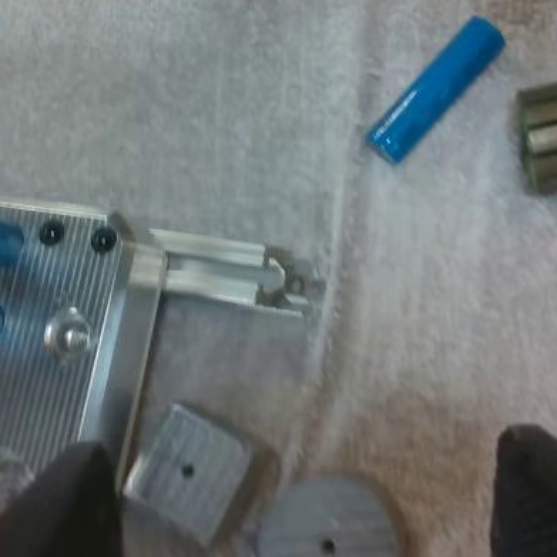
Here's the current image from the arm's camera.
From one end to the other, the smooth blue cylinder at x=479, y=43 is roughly 0.07 m.
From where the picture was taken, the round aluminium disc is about 0.31 m away.
